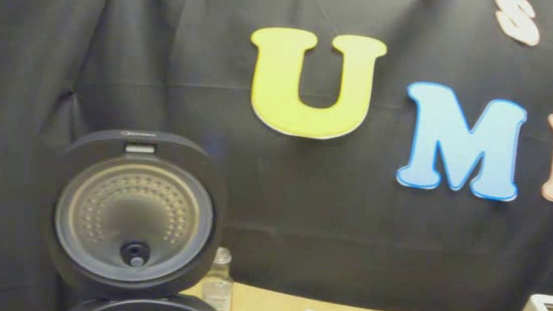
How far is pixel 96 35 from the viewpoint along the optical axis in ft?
2.84

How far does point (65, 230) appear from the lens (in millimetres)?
350

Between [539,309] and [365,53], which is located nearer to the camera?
[539,309]

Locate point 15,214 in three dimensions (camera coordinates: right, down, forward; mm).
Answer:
(-741, 150, 670)

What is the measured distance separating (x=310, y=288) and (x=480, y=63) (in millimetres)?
894

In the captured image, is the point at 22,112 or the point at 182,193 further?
the point at 22,112

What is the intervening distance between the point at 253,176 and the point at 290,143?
0.446 feet

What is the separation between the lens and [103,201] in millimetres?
368

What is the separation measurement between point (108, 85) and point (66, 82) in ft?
0.47

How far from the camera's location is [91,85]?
34.43 inches

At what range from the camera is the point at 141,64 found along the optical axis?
85.0 centimetres

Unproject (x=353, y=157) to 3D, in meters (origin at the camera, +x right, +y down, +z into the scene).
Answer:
(0.197, 0.003, 0.809)

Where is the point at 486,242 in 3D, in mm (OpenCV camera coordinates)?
(616, 263, 761)

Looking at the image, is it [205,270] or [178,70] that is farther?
[178,70]

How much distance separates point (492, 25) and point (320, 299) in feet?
3.56

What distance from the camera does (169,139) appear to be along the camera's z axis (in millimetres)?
361

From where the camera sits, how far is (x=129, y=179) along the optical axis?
1.208 feet

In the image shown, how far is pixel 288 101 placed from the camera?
82.7cm

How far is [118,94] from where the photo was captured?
0.86 m

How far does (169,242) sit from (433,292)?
785mm

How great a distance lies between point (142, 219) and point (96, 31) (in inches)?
33.46
